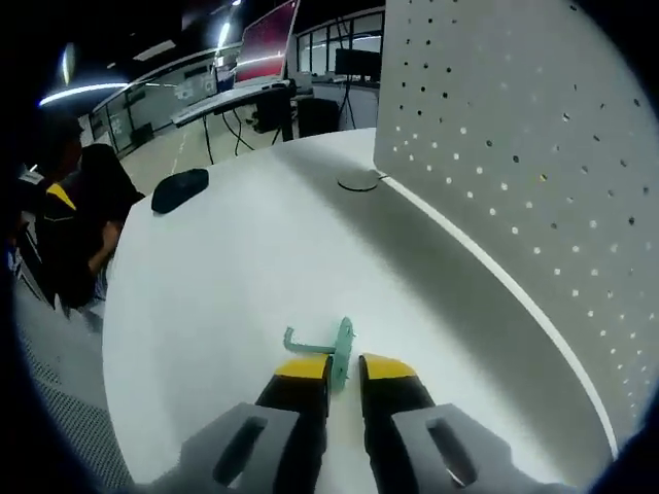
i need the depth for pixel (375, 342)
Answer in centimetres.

13.2 centimetres

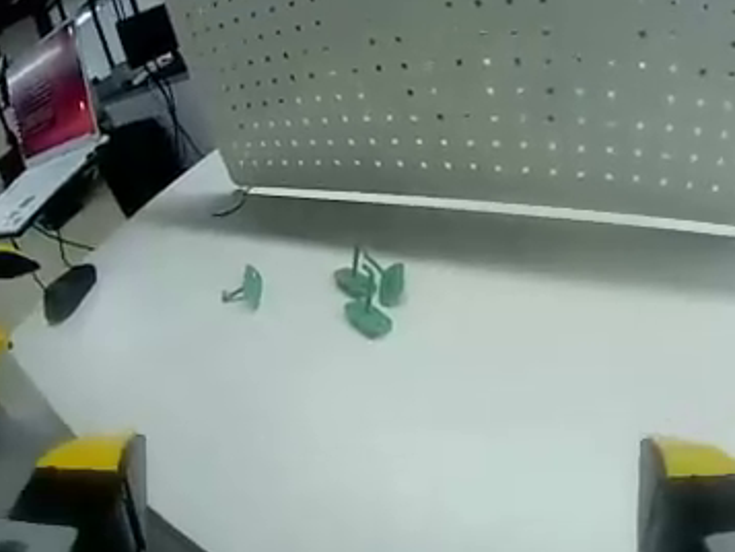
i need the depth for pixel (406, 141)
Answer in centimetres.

40.9 centimetres

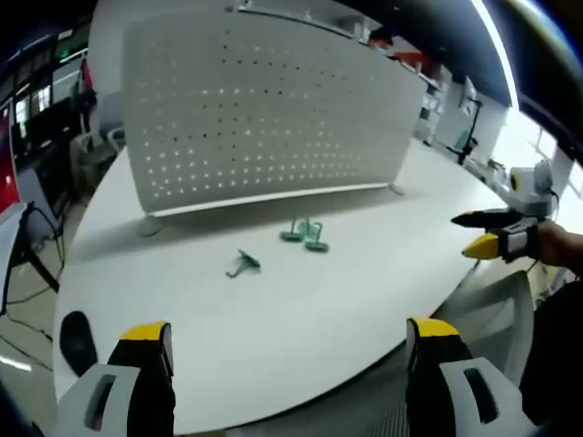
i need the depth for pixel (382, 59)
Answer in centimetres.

33.5 centimetres

